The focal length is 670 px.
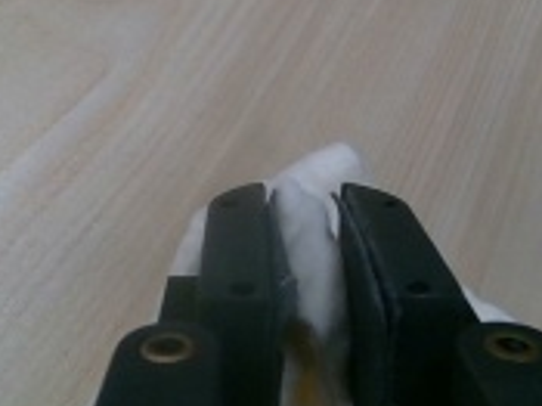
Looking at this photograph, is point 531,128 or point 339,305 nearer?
point 339,305

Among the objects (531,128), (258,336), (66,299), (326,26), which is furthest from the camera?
(531,128)

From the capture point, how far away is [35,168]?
13.1cm

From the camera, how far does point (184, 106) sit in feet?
0.508

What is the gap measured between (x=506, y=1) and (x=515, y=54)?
2.5 centimetres

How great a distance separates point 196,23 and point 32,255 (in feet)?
0.249

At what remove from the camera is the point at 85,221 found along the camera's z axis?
131mm

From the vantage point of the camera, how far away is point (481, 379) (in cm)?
6.6

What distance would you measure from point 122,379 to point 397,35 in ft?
0.536

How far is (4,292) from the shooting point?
11.8 centimetres

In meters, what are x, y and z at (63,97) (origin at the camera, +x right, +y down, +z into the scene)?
(-0.044, -0.023, 0.142)

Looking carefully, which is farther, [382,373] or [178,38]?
[178,38]

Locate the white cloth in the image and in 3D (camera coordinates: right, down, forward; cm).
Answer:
[311, 292], at (0.6, 1.3, 9.7)

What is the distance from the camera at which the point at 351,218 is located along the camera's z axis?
0.098 m

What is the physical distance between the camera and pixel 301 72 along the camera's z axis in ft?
0.583

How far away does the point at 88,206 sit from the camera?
13.3 centimetres

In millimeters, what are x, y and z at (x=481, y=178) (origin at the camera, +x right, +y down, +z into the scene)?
(59, -7, 192)

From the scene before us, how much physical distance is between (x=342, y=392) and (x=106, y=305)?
0.052m
